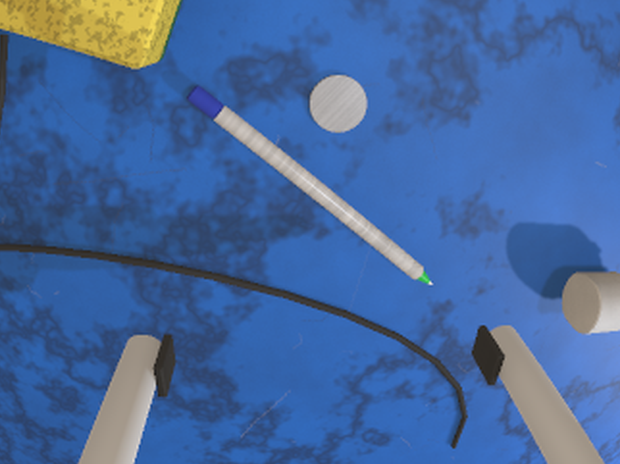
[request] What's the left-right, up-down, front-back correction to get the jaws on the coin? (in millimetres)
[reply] The coin is 12mm to the right, 53mm up and 95mm forward.
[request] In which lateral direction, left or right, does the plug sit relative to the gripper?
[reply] Right.
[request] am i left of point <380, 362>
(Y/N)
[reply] Y
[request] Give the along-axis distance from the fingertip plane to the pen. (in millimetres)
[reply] It's 89mm.
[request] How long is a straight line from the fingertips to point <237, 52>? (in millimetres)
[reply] Close to 125mm.
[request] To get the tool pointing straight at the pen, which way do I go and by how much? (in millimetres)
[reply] Move 1mm to the left and 19mm up to align with the pen.
